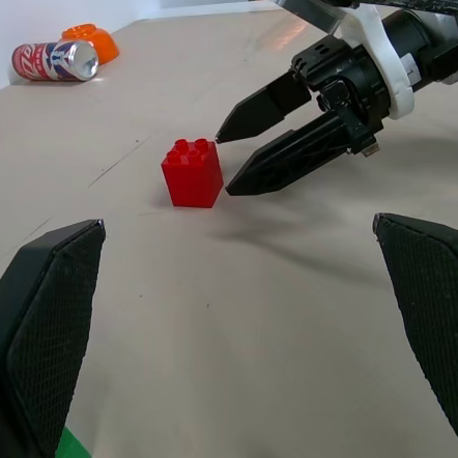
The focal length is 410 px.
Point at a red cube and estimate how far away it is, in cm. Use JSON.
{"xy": [192, 174], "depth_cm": 27.3}
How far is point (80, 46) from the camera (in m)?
0.58
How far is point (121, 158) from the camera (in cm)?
38.0
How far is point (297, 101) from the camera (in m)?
0.29
